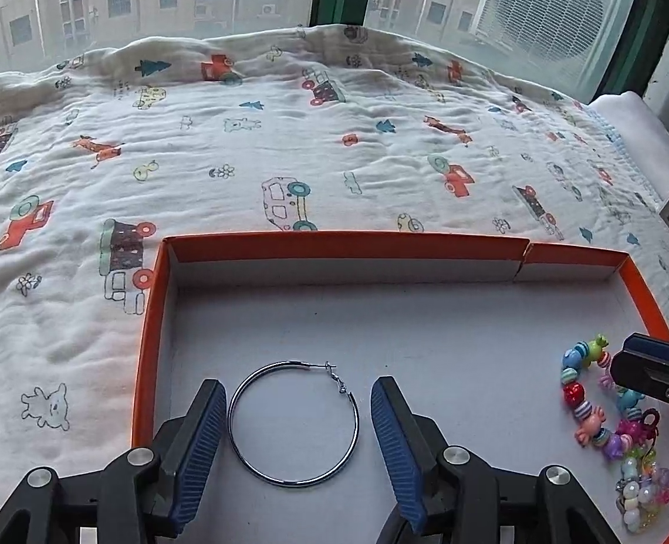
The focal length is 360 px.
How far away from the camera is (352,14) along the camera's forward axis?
0.994 ft

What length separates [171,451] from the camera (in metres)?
0.075

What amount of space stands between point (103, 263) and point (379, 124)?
0.225 meters

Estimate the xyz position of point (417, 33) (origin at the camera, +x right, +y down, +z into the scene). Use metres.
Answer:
(0.110, -0.296, 0.370)

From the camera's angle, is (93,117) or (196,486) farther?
(93,117)

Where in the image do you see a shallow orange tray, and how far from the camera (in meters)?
(149, 352), 0.107 meters

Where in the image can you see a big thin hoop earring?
(294, 422)

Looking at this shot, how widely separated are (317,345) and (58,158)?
0.214 meters

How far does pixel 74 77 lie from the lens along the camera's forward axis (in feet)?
0.747

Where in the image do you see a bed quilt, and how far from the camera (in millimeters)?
(61,166), 181 millimeters

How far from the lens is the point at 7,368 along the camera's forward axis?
107 mm

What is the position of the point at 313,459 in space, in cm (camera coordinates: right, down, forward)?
(-0.6, 6.8, 11.9)

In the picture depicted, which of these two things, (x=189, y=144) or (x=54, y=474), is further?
(x=189, y=144)

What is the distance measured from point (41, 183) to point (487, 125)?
0.394 m

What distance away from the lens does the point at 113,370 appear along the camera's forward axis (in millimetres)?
122

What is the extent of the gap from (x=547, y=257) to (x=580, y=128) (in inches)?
16.64

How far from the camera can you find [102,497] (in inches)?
2.10

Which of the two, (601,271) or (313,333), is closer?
(313,333)

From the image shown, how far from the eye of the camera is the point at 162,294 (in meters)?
0.126

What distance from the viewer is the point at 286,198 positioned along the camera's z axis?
20.0cm
